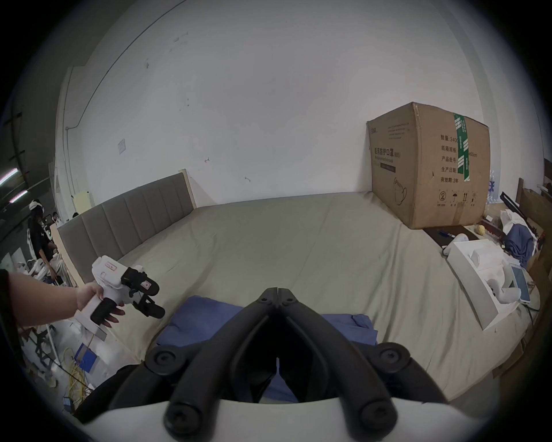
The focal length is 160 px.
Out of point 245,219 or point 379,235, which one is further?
point 245,219

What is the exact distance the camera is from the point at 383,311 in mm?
265

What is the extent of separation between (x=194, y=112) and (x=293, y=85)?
2.739ft

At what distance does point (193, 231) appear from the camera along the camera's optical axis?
0.862m

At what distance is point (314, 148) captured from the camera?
104.3cm

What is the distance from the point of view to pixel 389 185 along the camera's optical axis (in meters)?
0.722

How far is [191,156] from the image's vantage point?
4.119 feet

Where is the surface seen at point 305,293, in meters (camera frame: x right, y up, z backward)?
(0.071, -0.175, -0.366)

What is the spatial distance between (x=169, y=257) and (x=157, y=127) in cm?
144.6

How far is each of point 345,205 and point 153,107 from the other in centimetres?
199.5

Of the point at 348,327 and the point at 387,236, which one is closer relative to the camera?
the point at 348,327

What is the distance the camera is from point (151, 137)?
1.248 m

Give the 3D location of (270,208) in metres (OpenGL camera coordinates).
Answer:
(-0.035, 0.081, -1.008)

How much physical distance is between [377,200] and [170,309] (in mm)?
1102

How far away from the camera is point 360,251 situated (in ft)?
1.546

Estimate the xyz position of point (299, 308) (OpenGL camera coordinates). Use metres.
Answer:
(0.013, -0.047, -0.080)

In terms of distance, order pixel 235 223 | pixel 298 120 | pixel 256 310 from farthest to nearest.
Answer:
pixel 298 120 > pixel 235 223 > pixel 256 310

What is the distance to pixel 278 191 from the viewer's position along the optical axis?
48.56 inches

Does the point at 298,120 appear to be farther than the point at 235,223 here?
Yes

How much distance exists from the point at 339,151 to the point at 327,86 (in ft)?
1.569

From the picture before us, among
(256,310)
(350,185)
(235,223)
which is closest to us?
(256,310)

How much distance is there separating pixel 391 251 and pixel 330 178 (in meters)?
0.783

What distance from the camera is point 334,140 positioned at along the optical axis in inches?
38.81
